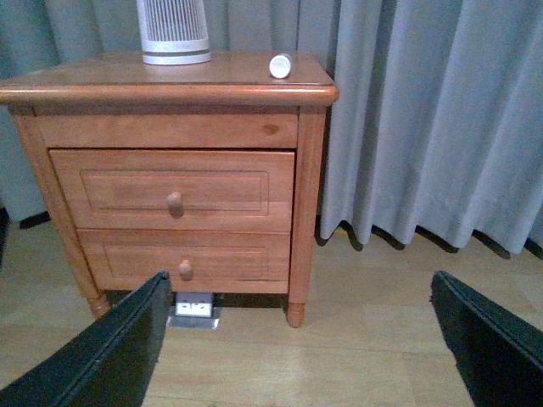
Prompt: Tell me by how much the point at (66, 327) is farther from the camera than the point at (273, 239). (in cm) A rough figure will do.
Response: Roughly 13 centimetres farther from the camera.

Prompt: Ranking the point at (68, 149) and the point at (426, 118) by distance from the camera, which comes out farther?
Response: Farther: the point at (426, 118)

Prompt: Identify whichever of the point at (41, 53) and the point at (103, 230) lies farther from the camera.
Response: It's the point at (41, 53).

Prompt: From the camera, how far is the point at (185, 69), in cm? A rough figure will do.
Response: Depth: 57 centimetres.

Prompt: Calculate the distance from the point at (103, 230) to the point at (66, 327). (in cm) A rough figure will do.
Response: About 30 centimetres.

